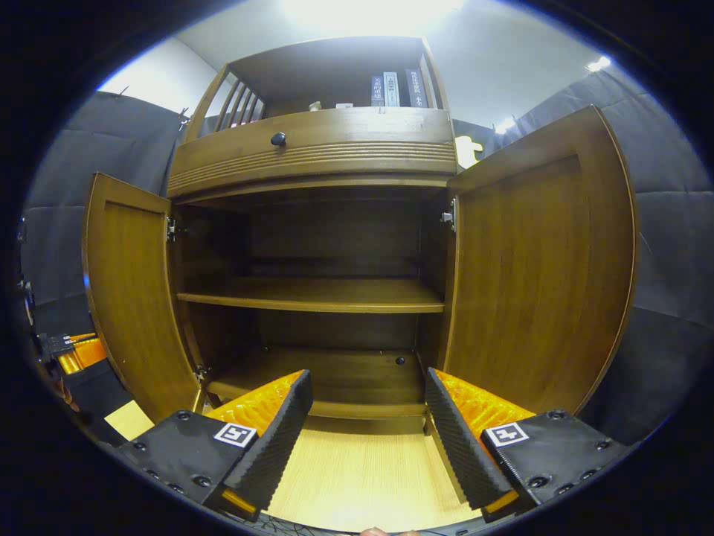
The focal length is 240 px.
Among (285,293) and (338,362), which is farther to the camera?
(338,362)

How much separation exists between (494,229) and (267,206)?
21.33 inches

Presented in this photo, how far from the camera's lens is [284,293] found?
0.39 metres

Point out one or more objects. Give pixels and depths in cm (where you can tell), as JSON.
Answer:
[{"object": "tabletop", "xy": [368, 477]}, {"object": "shoe cabinet", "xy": [316, 149], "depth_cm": 29.2}]

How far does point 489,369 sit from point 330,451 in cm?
36.7

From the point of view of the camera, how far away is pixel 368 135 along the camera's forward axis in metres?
0.28

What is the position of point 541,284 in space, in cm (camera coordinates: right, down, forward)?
(12.4, 1.2, 12.5)

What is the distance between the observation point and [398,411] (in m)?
0.35

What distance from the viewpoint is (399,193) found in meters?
0.39

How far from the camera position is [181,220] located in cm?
35.5

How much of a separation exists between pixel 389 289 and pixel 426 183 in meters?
0.22

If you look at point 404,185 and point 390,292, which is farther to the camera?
point 390,292

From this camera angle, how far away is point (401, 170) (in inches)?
11.22

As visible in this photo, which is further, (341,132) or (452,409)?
(341,132)

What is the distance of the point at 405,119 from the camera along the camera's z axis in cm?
28.0

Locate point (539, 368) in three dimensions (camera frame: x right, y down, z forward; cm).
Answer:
(12.4, 7.8, 11.3)

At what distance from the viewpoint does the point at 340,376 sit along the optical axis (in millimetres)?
470

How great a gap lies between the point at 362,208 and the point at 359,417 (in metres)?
0.51
